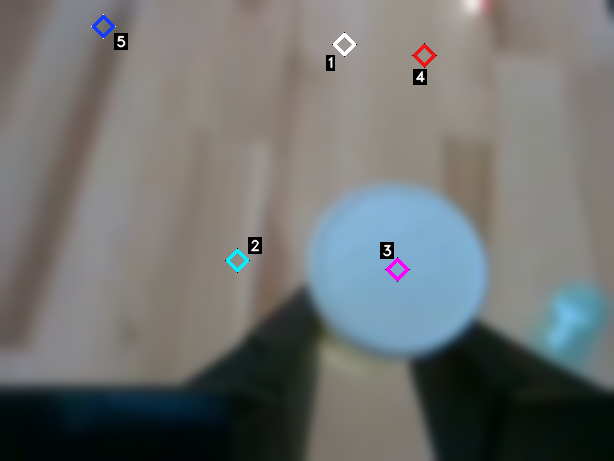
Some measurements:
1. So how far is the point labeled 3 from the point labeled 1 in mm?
223 millimetres
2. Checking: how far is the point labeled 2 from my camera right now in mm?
197 millimetres
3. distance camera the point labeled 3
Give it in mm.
67 millimetres
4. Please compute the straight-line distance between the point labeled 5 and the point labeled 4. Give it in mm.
190 millimetres
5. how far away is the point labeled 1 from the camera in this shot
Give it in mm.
254 millimetres
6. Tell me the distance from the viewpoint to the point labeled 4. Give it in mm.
256 millimetres
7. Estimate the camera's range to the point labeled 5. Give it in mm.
244 millimetres
